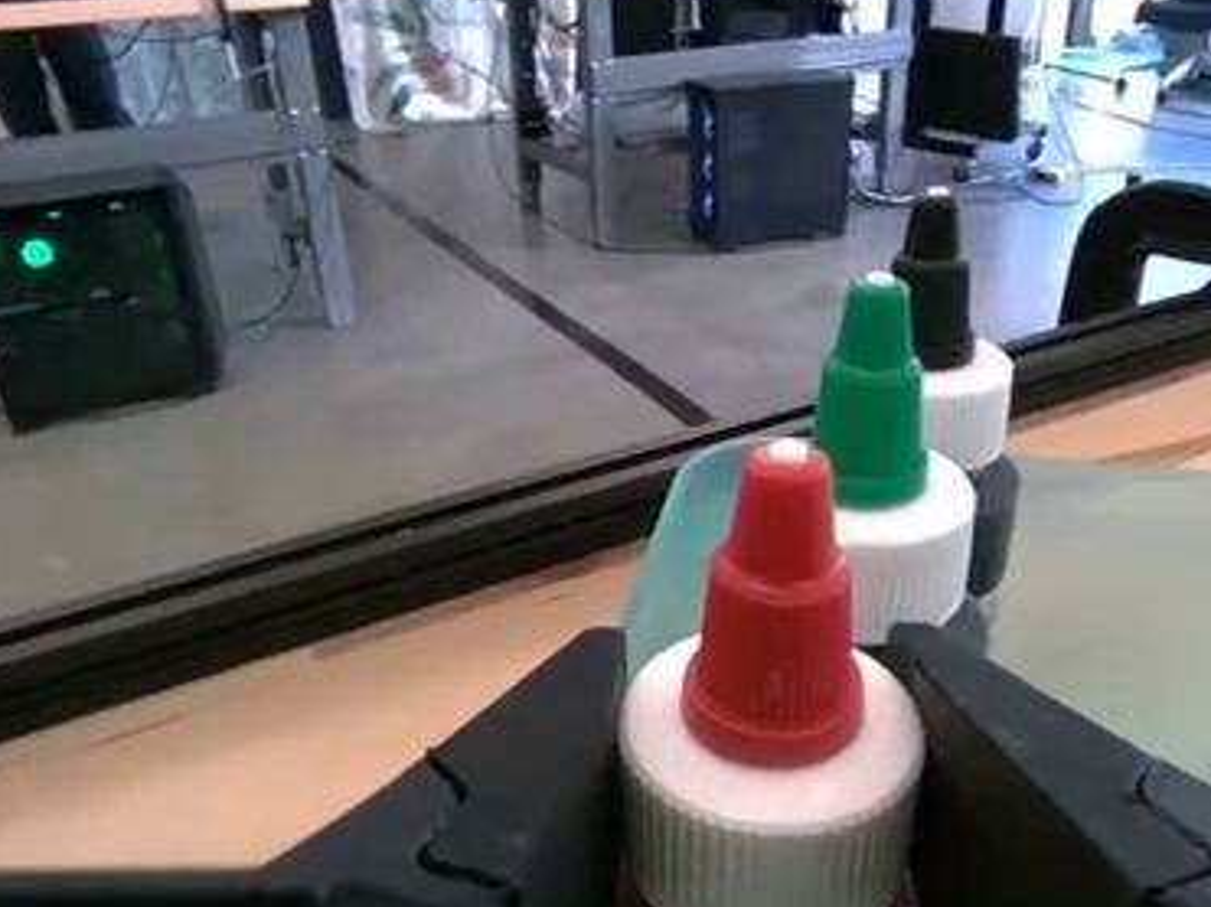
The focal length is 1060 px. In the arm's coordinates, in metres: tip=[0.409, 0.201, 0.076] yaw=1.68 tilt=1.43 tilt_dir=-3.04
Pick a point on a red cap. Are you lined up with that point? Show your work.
Red cap: at (768, 601)
Spot straight below the gripper: below the image
Gap right in the image ~ -0.002 m
Gap up in the image ~ -0.022 m (measured parallel to the ground, though from here the point appears above the landing spot)
Image right, in the arm's axes = (cos(yaw), sin(yaw)) = (cos(1.68), sin(1.68)) = (-0.109, 0.994)
Image up, in the arm's axes = (-sin(yaw), cos(yaw)) = (-0.994, -0.109)
Move = gap right * image right + gap up * image up = -0.002 * (-0.109, 0.994) + (-0.022) * (-0.994, -0.109) = (0.022, 0.000) m
Target = tip + move = (0.409, 0.201) + (0.022, 0.000) = (0.431, 0.201) m
Length of the move = sqrt(0.022**2 + 0.000**2) = 0.022 m
Lined up (within 0.02 m)? 0.022 >= 0.02, so no
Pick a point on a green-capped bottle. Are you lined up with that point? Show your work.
Green-capped bottle: at (876, 442)
Spot straight below the gripper: below the image
Gap right in the image ~ 0.013 m
Gap up in the image ~ 0.022 m
Image right, in the arm's axes = (cos(yaw), sin(yaw)) = (cos(1.68), sin(1.68)) = (-0.109, 0.994)
Image up, in the arm's axes = (-sin(yaw), cos(yaw)) = (-0.994, -0.109)
Move = gap right * image right + gap up * image up = 0.013 * (-0.109, 0.994) + 0.022 * (-0.994, -0.109) = (-0.023, 0.011) m
Target = tip + move = (0.409, 0.201) + (-0.023, 0.011) = (0.386, 0.212) m
Length of the move = sqrt((-0.023)**2 + 0.011**2) = 0.025 m
Lined up (within 0.02 m)? 0.025 >= 0.02, so no
